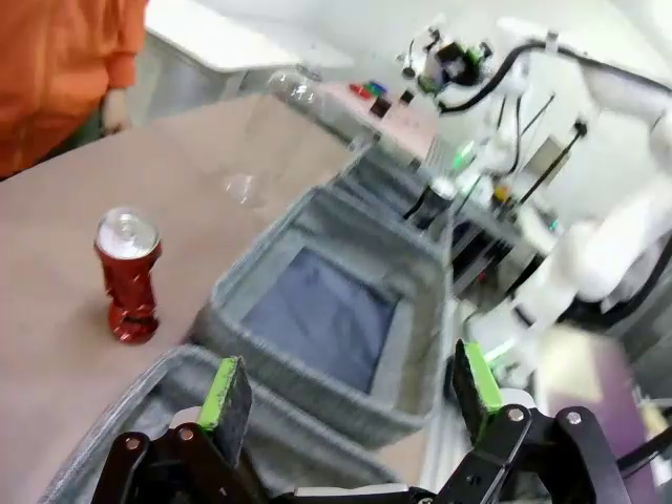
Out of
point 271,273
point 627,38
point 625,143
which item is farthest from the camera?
point 625,143

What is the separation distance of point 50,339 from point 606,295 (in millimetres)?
836

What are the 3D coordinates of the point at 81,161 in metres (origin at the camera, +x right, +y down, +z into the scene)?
(-0.345, -0.131, 0.421)

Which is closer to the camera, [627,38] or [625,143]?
[627,38]

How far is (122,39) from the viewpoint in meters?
0.454

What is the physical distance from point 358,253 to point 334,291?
7.2 centimetres

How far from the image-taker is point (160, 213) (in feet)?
1.455

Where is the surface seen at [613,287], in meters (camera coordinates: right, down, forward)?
(0.523, 0.054, 0.583)

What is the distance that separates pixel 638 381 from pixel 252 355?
3.056 meters

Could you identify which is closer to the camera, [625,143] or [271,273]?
[271,273]

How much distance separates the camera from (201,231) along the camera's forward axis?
465mm

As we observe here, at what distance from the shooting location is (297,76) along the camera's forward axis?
0.450 metres

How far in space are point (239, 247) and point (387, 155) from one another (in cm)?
44.6

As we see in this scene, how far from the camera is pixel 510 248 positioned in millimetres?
1747

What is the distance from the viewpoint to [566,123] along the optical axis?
2564 millimetres

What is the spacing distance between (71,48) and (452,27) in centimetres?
308.3

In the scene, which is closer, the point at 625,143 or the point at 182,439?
the point at 182,439

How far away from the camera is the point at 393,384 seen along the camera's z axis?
1.355ft

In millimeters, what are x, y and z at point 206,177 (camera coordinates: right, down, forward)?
(-198, -122, 544)

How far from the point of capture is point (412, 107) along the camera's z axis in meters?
2.435

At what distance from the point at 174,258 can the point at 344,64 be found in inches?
83.59

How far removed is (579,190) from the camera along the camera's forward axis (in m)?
2.935

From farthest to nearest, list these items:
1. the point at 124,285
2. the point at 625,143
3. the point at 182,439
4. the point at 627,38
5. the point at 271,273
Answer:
the point at 625,143 > the point at 627,38 > the point at 271,273 > the point at 124,285 > the point at 182,439
